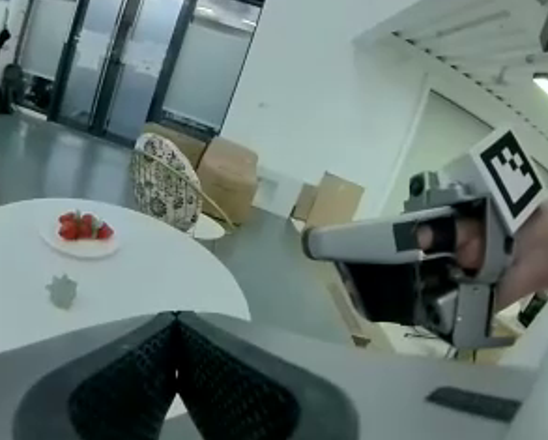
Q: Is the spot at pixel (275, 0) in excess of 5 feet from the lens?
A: yep
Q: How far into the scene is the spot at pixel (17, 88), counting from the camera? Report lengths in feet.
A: 8.7
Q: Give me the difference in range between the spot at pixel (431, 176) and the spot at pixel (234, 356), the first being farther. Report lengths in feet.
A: 0.6
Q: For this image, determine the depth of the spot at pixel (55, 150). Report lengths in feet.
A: 8.0
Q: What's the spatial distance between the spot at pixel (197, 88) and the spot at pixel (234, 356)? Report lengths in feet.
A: 12.9
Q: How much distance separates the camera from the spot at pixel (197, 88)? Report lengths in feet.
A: 11.3
